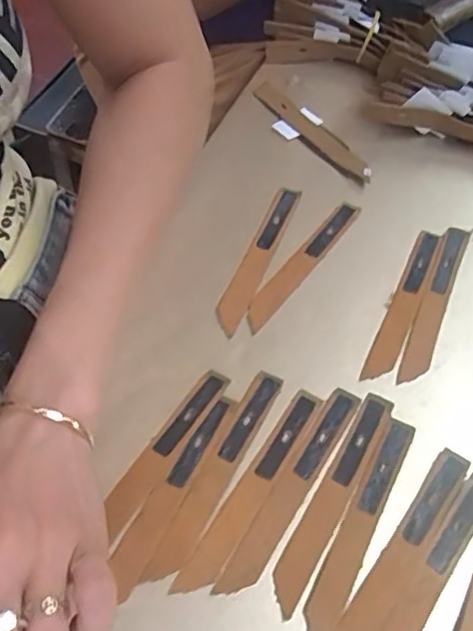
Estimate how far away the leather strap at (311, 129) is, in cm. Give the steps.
Endpoints: (258, 86), (370, 181)
Physical span ~ 11.3 cm
Span in pixels = sqrt((370 - 258)**2 + (181 - 86)**2) = 147 px
Focal length ~ 600 px
Distance = focal length * physical span / span in pixels = 600 * 11.3 / 147 = 46.1 cm
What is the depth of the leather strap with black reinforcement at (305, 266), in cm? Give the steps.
Endpoints: (352, 205), (247, 324)
Physical span ~ 10.5 cm
Span in pixels = sqrt((352 - 247)**2 + (324 - 205)**2) = 159 px
Distance = focal length * physical span / span in pixels = 600 * 10.5 / 159 = 39.6 cm
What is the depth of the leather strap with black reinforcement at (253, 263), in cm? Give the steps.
Endpoints: (291, 189), (222, 329)
Physical span ~ 10.4 cm
Span in pixels = sqrt((291 - 222)**2 + (329 - 189)**2) = 156 px
Distance = focal length * physical span / span in pixels = 600 * 10.4 / 156 = 40.0 cm
